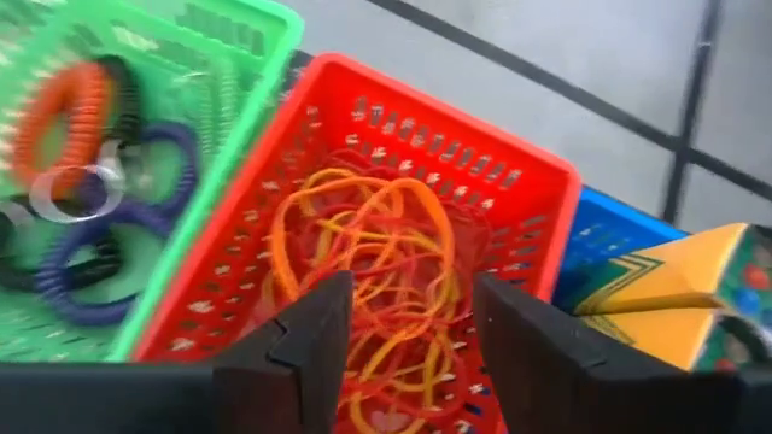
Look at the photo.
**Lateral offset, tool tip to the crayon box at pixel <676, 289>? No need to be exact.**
Best guess: 7 cm right.

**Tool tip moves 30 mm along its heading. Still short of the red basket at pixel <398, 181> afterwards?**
yep

